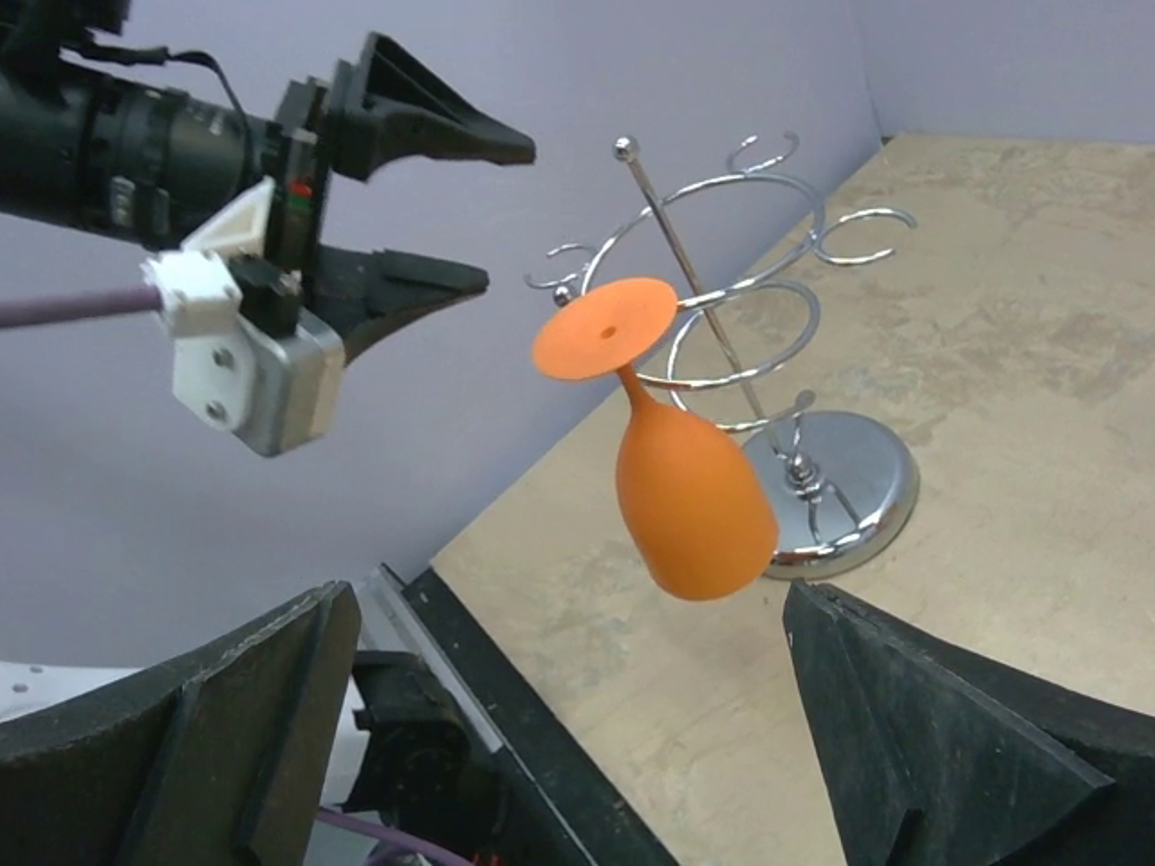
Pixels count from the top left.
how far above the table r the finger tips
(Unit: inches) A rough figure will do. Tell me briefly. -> The tool tip's height over the table is 14in.
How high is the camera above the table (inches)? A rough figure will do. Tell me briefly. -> The camera is 18in above the table.
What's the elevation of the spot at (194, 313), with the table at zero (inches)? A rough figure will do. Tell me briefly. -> The spot at (194, 313) is 16in above the table.
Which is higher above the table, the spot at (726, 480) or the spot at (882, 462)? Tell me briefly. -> The one that's higher is the spot at (726, 480).
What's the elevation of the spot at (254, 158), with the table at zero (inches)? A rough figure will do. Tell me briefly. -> The spot at (254, 158) is 16in above the table.
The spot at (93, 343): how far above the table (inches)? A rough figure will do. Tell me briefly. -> The spot at (93, 343) is 13in above the table.
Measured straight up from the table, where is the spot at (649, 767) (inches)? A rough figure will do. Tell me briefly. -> Measured up from the table, the spot at (649, 767) is at 0in.
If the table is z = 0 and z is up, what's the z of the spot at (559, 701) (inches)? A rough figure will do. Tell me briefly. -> Measured up from the table, the spot at (559, 701) is at 0in.
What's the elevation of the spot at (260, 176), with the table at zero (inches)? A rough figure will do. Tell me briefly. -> Relative to the table, the height of the spot at (260, 176) is 16in.
